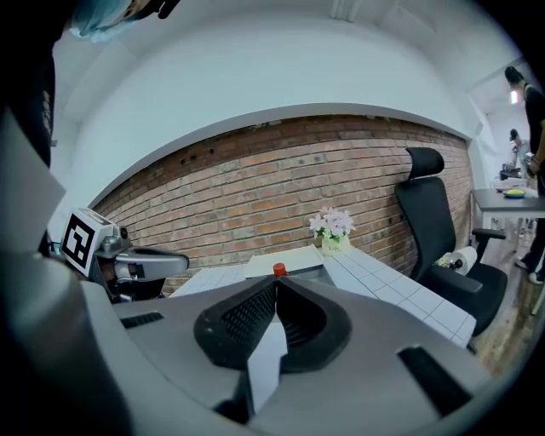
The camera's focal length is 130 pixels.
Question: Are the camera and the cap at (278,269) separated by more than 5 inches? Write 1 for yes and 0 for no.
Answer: 1

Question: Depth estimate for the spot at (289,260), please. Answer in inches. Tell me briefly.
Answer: The depth is 16.4 inches.

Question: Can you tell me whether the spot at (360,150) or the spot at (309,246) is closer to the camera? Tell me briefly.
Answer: That would be the spot at (309,246).

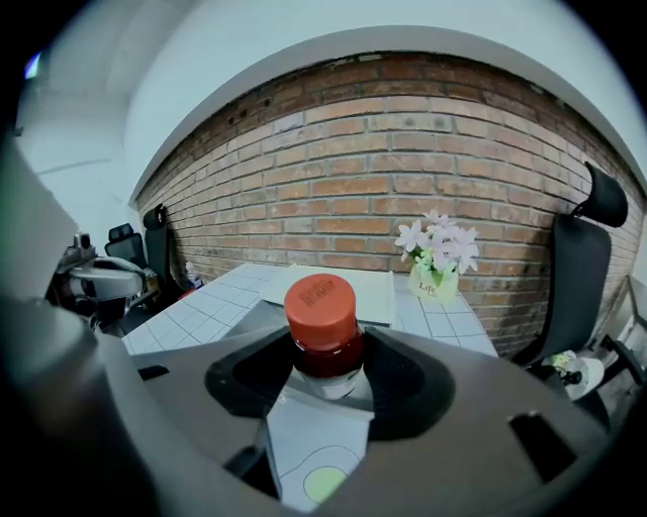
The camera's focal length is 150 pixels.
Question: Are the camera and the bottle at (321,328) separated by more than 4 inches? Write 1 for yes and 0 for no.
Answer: 0

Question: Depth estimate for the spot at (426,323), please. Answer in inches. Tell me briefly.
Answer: The depth is 10.2 inches.

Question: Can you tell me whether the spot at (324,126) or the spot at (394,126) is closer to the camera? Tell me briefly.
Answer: That would be the spot at (394,126).

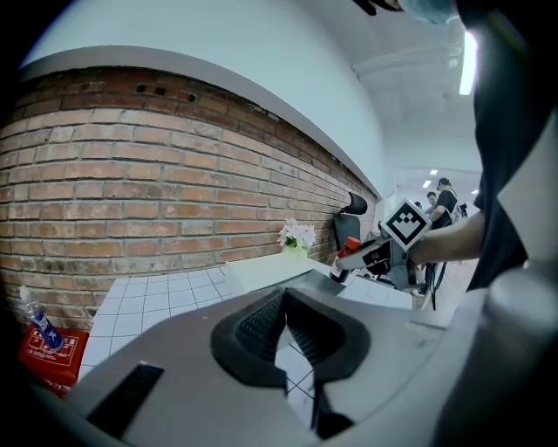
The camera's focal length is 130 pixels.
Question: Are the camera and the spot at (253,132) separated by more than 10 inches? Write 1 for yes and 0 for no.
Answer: 1

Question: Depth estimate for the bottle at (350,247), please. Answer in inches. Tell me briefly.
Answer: The depth is 10.5 inches.

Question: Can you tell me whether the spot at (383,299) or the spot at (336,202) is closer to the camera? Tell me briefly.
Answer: That would be the spot at (383,299).

